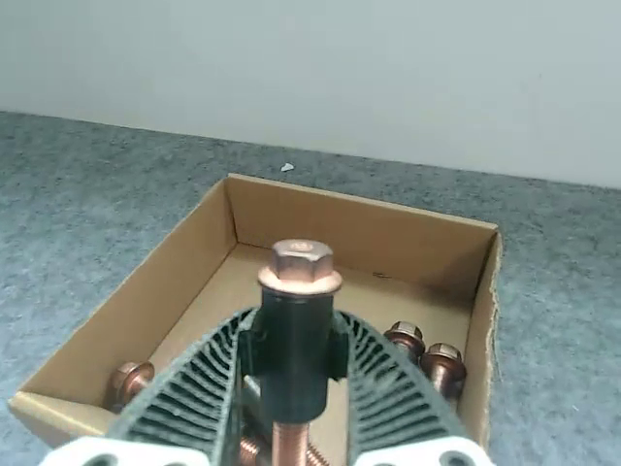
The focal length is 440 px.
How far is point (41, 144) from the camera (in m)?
0.391
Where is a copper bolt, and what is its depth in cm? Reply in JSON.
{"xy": [132, 376], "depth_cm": 19.4}
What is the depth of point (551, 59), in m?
0.282
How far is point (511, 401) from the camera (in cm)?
19.7
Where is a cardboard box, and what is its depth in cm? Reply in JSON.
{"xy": [417, 266], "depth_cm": 24.0}
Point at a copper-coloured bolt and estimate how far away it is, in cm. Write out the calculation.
Position in the image: (442, 366)
Opposite edges: (431, 347), (459, 387)
Apparent span = √((459 - 431)² + (387 - 347)²) = 49 px
Real span ≈ 2.1 cm
Depth = focal length × real span / apparent span = 440 × 2.1 / 49 = 18.9 cm
